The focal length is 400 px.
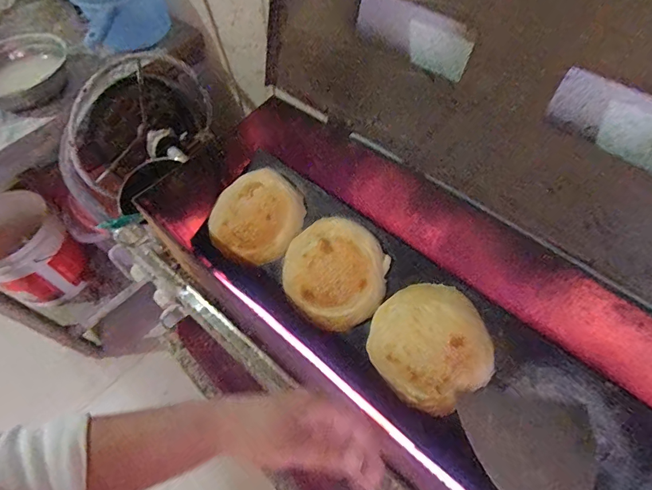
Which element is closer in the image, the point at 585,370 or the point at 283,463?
the point at 283,463

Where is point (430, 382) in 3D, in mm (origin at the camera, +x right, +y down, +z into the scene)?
(118, 154, 451)

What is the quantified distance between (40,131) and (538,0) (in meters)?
0.82

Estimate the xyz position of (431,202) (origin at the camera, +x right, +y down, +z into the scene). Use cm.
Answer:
(15.4, -6.2, 58.3)

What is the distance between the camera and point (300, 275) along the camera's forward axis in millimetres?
534

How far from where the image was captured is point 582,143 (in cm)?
44.7

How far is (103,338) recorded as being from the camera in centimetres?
127.2

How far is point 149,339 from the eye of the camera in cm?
134.4

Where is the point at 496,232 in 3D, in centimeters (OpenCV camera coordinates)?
(23.1, -1.7, 54.3)

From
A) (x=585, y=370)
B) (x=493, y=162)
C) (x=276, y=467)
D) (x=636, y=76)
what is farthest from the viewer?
(x=493, y=162)

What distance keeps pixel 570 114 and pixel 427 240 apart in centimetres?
25.7

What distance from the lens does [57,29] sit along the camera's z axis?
3.079 ft

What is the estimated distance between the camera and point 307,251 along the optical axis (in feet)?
1.80

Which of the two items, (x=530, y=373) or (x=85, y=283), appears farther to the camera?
(x=85, y=283)

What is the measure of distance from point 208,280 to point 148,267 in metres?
0.18

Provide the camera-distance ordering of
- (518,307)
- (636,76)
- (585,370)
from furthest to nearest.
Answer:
(518,307)
(585,370)
(636,76)

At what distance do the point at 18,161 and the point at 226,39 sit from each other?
456 millimetres

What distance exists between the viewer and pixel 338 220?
54.9 cm

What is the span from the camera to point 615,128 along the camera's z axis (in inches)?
16.65

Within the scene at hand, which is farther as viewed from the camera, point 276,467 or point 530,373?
point 530,373

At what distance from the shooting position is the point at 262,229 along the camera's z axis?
0.58 m

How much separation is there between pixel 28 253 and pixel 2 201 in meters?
0.19

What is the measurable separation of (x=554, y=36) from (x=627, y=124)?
0.12 meters
